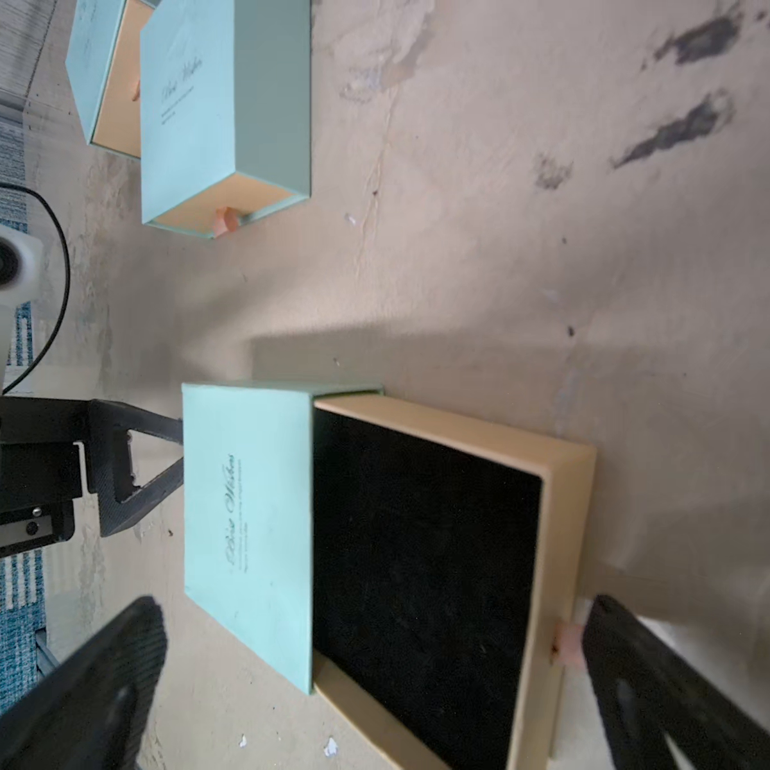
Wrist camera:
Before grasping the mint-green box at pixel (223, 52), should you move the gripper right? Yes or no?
no
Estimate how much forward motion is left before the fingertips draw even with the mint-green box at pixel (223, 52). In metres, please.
0.137
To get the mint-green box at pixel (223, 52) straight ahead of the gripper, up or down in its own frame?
up
